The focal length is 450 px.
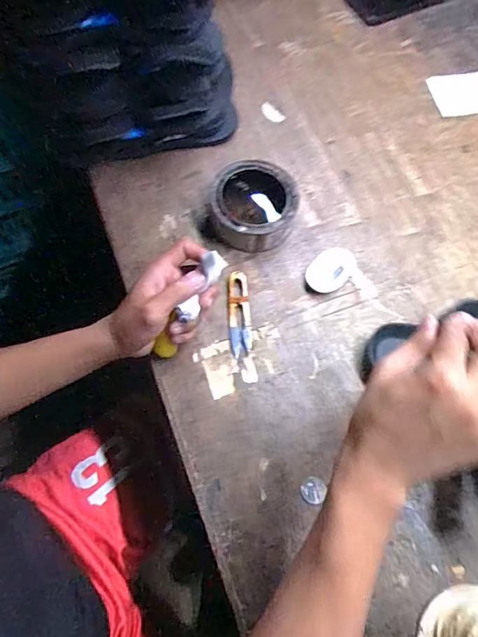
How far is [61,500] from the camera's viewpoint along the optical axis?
0.54 metres

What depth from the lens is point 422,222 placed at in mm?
588

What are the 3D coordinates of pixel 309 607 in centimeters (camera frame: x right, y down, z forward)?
(4.7, 19.4, 30.5)

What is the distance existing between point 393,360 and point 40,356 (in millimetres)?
341

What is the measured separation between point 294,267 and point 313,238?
50 mm

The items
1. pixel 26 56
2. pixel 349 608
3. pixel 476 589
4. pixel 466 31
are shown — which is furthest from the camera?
pixel 466 31

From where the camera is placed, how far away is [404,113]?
0.66m

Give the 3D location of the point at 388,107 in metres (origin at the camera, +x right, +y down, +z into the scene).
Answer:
(0.220, -0.309, 0.666)

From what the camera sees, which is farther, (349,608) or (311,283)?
(311,283)

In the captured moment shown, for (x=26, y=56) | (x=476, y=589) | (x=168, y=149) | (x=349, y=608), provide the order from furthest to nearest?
(x=168, y=149) > (x=26, y=56) > (x=476, y=589) > (x=349, y=608)

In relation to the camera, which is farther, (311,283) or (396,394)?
(311,283)

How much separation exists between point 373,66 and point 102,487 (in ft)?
2.37

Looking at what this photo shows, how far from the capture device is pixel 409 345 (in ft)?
1.16

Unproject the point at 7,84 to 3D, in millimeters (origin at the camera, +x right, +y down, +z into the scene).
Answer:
(-258, -260, 504)

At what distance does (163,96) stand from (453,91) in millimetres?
449

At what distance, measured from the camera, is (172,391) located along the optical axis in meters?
0.48

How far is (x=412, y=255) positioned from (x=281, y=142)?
0.24m

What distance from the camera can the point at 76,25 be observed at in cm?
45.5

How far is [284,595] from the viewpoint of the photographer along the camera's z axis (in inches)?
12.61

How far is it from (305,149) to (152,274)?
314mm

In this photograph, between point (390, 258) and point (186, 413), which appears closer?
point (186, 413)

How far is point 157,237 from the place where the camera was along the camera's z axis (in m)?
0.56

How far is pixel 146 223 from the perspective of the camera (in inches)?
22.22
